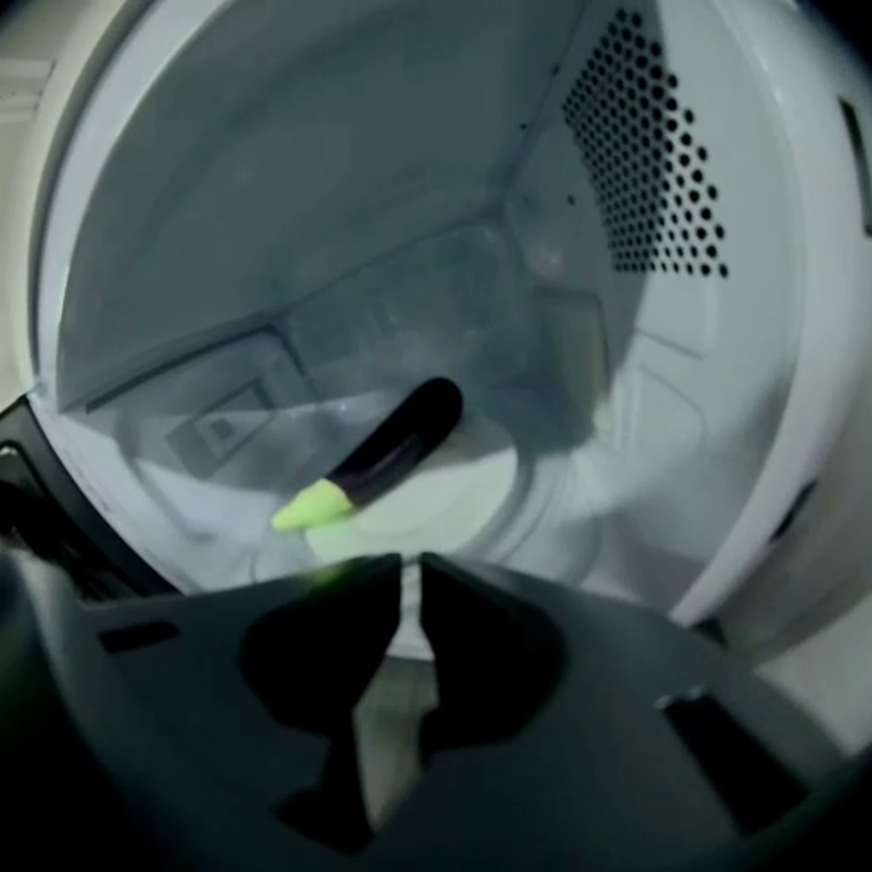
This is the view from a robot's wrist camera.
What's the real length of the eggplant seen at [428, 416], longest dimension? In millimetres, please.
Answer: Roughly 144mm.
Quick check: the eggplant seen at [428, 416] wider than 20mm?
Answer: Yep.
